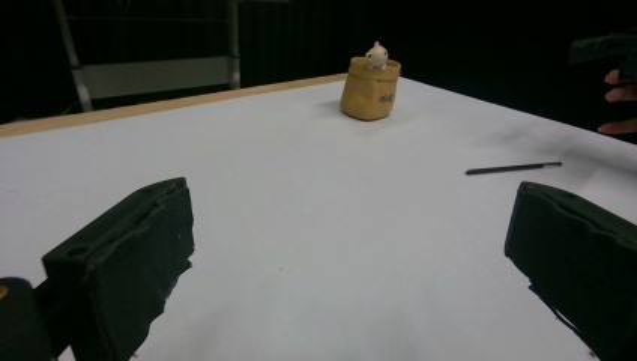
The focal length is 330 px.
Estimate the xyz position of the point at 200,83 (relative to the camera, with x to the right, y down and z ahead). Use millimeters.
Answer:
(-664, -548, 1833)

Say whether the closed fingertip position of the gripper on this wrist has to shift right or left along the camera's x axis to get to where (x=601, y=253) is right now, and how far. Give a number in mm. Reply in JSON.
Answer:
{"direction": "right", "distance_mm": 48}

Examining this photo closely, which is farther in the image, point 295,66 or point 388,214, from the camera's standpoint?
point 295,66

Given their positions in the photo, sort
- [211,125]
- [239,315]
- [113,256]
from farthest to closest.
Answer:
[211,125] > [239,315] > [113,256]

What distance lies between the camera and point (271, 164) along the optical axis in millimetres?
344

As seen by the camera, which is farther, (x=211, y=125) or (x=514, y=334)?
(x=211, y=125)

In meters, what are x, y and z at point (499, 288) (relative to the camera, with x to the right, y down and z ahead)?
(0.125, 0.074, 0.224)

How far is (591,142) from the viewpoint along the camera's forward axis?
501 mm

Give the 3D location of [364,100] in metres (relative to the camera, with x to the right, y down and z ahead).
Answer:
(0.065, -0.115, 0.466)

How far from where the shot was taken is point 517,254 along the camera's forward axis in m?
0.089

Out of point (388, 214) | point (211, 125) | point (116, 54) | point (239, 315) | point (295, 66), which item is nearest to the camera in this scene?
point (239, 315)

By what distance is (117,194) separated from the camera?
0.897ft

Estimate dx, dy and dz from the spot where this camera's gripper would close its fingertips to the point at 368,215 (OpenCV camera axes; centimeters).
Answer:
(3.4, 2.3, 16.9)

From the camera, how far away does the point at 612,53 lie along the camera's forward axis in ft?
1.242

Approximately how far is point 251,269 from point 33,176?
0.737 feet

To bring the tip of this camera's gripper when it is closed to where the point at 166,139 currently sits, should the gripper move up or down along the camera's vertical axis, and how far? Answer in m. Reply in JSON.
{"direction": "up", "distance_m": 0.055}

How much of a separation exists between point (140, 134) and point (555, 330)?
1.372 feet

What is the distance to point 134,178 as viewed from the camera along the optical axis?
0.297 metres

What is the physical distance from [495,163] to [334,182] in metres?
0.218

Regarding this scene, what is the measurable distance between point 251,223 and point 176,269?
7.12 inches

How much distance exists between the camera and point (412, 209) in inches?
11.68

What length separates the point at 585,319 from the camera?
7.0 cm

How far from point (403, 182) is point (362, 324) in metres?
0.180

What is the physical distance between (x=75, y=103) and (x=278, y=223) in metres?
1.978

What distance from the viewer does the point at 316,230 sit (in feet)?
0.849

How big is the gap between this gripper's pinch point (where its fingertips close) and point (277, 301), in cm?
11.3
